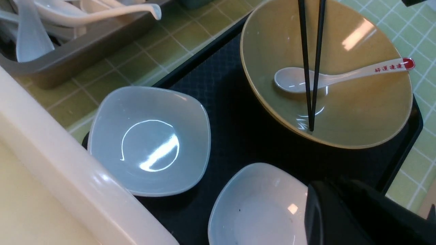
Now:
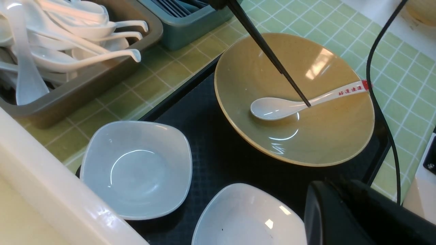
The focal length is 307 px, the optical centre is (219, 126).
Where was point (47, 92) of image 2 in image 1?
[51, 48]
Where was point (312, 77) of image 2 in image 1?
[346, 48]
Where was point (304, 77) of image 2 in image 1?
[337, 48]
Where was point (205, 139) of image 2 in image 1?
[225, 112]
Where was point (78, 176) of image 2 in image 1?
[86, 145]
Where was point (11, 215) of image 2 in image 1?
[11, 184]
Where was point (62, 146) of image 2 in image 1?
[68, 110]
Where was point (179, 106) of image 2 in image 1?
[196, 73]
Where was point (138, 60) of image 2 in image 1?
[158, 17]
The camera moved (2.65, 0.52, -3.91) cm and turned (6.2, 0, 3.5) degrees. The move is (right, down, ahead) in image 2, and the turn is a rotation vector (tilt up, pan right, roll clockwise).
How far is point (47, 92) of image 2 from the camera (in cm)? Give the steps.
Match in image 1: (51, 48)
Lens distortion: small
Without the rotation = (51, 48) rotated by (-6.2, 0, -3.5) degrees = (51, 93)
Shift in x = 51 − 47 = 4 px, too small to triangulate
Depth ≈ 39.0 cm
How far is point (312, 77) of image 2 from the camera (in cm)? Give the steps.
Match in image 1: (346, 48)
Lens distortion: small
Without the rotation = (346, 48) rotated by (-6.2, 0, -3.5) degrees = (339, 75)
Shift in x = 339 − 312 = 27 px
Pixels from centre = 339 − 219 = 120 px
Depth = (focal length × move right − pixels from centre × move ahead) ÷ shift = (307 × 2.65 − 120 × (-3.91)) ÷ 27 = (813.55 − (-469.2)) ÷ 27 = 1282.75 ÷ 27 = 47.5 cm
